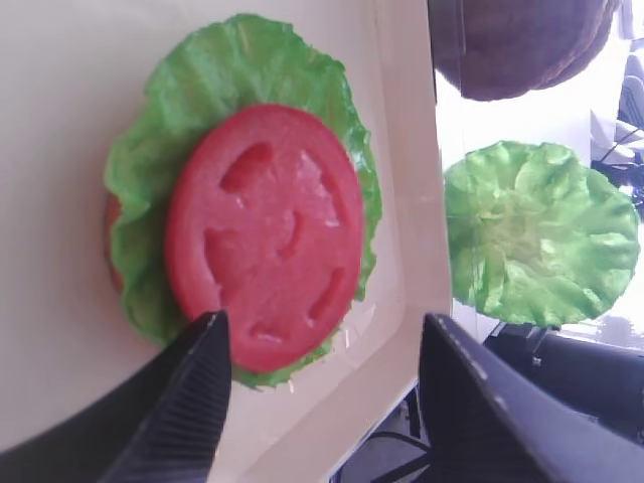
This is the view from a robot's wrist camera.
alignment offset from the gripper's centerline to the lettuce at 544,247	right by 130 millimeters; down by 50 millimeters
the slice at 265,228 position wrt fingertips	left by 18 millimeters; up by 14 millimeters; forward by 34 millimeters
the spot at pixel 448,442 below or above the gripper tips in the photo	below
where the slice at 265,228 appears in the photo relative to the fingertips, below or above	above
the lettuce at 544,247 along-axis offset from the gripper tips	159 millimeters
